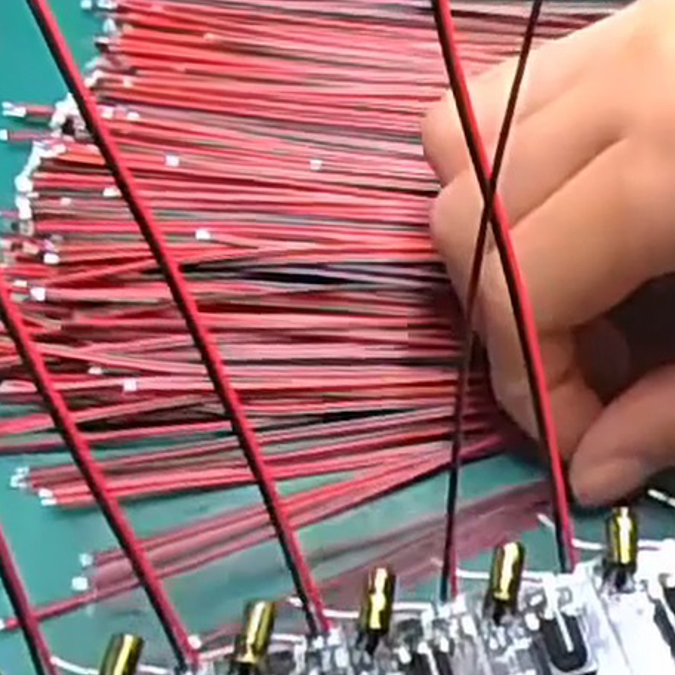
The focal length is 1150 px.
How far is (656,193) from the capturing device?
0.161m

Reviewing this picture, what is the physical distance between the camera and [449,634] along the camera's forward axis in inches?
5.57

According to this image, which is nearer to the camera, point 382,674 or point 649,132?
point 382,674

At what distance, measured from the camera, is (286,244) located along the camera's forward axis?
0.722 ft

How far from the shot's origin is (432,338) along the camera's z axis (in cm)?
21.6

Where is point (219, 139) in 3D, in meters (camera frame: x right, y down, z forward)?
(-0.024, -0.040, 0.232)

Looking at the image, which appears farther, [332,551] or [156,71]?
[156,71]

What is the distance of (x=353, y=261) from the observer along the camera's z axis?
0.720 feet

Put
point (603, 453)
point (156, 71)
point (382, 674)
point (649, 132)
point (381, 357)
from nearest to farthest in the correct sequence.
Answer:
point (382, 674) → point (649, 132) → point (603, 453) → point (381, 357) → point (156, 71)

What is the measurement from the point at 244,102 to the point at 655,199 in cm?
10.6

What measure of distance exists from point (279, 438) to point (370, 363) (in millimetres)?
22

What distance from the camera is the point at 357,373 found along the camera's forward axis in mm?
213

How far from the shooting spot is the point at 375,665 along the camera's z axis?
139 mm

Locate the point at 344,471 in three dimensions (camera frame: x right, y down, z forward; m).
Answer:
(0.001, 0.023, 0.206)

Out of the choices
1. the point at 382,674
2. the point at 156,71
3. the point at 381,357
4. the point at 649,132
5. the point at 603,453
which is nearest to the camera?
the point at 382,674

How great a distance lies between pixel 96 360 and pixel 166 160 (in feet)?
0.140

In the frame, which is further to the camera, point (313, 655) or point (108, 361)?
point (108, 361)

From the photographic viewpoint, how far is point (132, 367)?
0.685 feet

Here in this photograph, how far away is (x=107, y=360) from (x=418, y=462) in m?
0.058

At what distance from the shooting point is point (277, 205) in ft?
0.734

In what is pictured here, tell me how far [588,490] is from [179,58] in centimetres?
12.8

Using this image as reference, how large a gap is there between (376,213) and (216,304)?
0.036 meters

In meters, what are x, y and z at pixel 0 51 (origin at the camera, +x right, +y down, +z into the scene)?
(-0.076, -0.065, 0.262)
